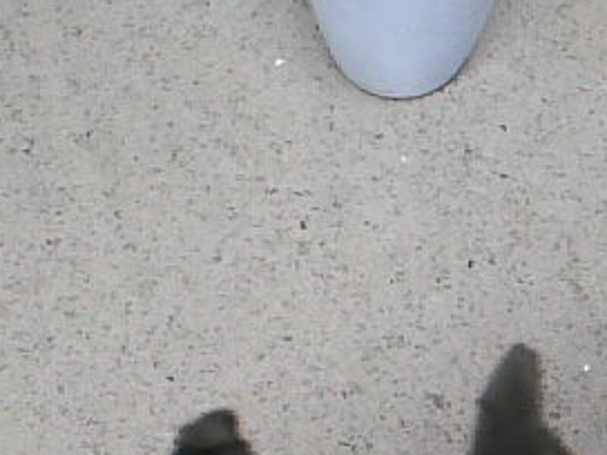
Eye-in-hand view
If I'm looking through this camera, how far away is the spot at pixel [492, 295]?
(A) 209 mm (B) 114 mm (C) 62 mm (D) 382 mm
(D) 382 mm
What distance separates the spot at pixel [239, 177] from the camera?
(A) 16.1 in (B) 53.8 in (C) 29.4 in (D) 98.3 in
(A) 16.1 in
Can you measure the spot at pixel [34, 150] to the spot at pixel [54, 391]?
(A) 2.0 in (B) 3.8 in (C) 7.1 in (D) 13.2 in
(B) 3.8 in
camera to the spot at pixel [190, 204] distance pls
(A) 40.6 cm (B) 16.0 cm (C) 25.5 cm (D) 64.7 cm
(A) 40.6 cm
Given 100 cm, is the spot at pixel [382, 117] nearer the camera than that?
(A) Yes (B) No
(A) Yes
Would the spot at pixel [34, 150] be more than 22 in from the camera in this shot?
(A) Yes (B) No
(B) No
